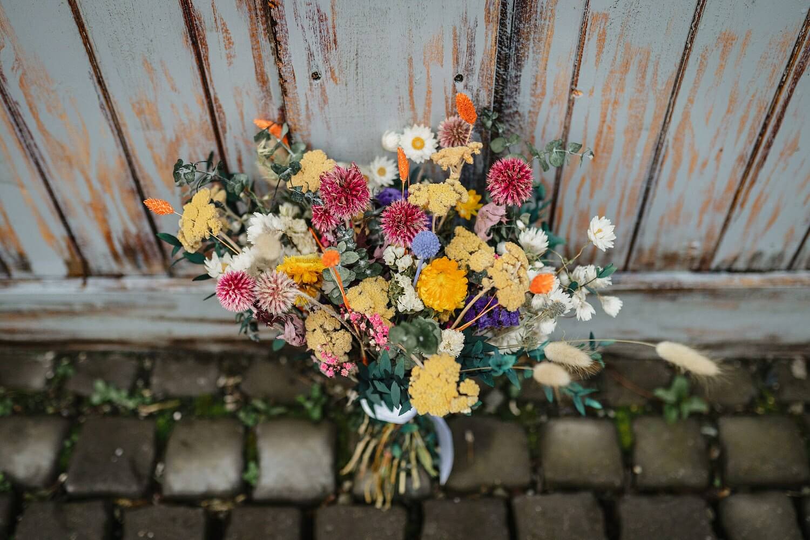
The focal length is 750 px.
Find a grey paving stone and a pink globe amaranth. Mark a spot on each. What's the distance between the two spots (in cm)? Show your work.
Grey paving stone: pixel (113, 458), depth ≈ 76.7 cm
Pink globe amaranth: pixel (344, 191), depth ≈ 50.7 cm
Offset across the image ≈ 35.8 cm
Depth offset = 76.7 − 50.7 = 26.0 cm
Distance = √(offset across the image² + depth offset²) = √(35.8² + 26.0²) = 44.2 cm
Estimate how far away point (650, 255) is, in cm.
72.8
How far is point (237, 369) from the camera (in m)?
0.837
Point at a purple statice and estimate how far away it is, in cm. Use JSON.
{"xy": [491, 315], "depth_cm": 54.5}
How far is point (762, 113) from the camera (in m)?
0.601
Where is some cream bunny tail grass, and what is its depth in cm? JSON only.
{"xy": [688, 359], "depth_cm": 56.1}
